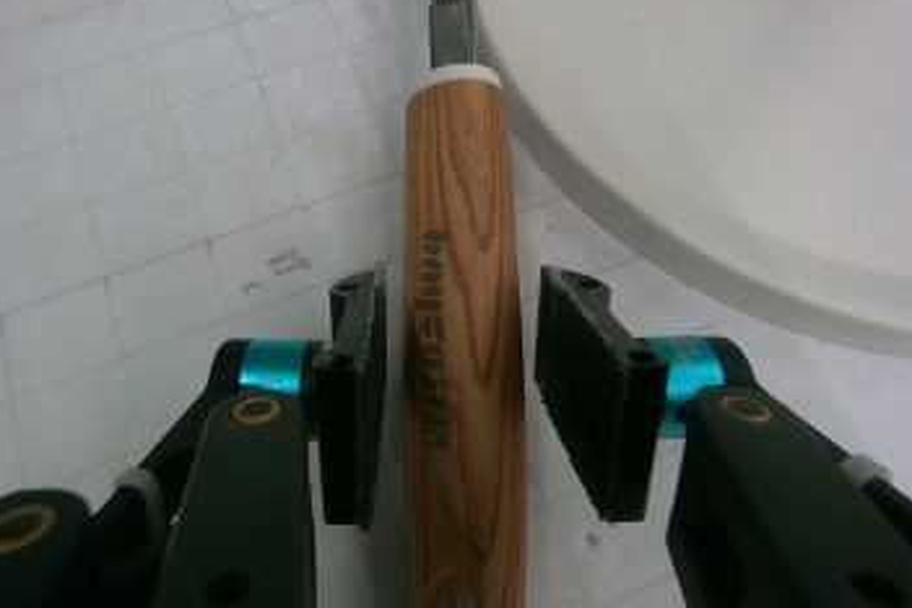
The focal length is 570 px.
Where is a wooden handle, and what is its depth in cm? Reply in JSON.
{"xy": [463, 362], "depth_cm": 8.0}
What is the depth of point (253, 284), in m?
0.124
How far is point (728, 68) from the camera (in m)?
0.127
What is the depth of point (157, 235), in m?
0.128
